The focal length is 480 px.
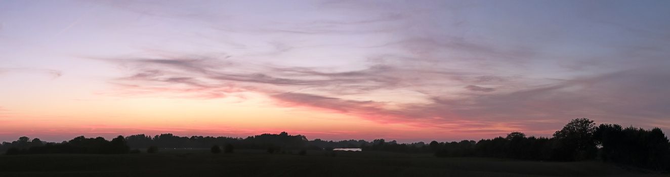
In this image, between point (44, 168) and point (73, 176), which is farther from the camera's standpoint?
point (44, 168)

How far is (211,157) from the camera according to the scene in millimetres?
76812

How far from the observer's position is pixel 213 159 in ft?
238

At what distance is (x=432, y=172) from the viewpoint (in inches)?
2279

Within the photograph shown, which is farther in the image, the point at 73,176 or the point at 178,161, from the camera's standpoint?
the point at 178,161

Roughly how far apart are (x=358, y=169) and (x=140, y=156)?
35.2m

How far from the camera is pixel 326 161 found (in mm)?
70125

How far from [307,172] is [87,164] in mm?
28738

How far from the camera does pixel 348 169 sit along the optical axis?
58500 mm

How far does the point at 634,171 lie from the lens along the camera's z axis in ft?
242

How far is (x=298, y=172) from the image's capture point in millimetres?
54312

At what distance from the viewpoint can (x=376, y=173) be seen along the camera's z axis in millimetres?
55688

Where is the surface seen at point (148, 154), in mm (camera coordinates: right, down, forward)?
(-30487, 10797, 77938)

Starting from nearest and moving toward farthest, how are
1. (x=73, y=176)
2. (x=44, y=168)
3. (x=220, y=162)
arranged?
1. (x=73, y=176)
2. (x=44, y=168)
3. (x=220, y=162)

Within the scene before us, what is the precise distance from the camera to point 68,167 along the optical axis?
58125mm

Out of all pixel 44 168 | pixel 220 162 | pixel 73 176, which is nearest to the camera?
pixel 73 176

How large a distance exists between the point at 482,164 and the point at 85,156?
59.5m

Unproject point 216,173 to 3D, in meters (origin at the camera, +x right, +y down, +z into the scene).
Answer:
(-13.46, 9.61, 54.06)

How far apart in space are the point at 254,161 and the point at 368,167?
55.4 feet

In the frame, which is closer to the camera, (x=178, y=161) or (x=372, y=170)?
(x=372, y=170)

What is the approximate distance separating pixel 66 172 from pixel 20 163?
11.0 m

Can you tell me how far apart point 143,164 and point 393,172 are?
3276 cm

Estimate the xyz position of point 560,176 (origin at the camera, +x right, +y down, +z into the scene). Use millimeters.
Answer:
(30660, 11914, 64688)
